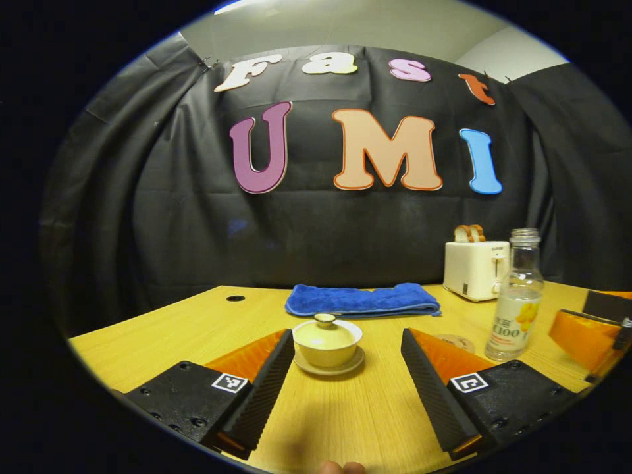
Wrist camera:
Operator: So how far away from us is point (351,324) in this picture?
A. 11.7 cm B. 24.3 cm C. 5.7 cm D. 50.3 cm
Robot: B. 24.3 cm
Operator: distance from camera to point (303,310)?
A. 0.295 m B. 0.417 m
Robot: B. 0.417 m
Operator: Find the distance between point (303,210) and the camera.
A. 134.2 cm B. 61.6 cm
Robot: B. 61.6 cm
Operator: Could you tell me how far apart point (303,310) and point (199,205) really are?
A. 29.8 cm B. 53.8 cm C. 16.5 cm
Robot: B. 53.8 cm
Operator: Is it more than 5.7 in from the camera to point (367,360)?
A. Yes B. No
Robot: A. Yes
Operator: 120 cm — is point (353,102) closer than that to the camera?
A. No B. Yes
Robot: B. Yes
